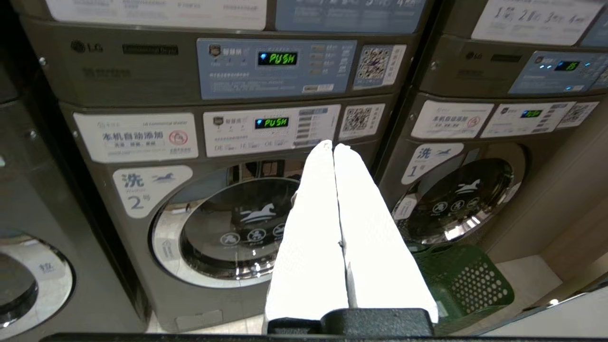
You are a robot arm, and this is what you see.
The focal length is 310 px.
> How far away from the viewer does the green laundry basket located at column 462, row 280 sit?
137.8 cm
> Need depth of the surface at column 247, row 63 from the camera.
53.2 cm
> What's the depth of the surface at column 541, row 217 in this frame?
133.2 cm
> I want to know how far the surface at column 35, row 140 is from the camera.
54.5 cm
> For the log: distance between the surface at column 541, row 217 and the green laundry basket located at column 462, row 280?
42.4 cm
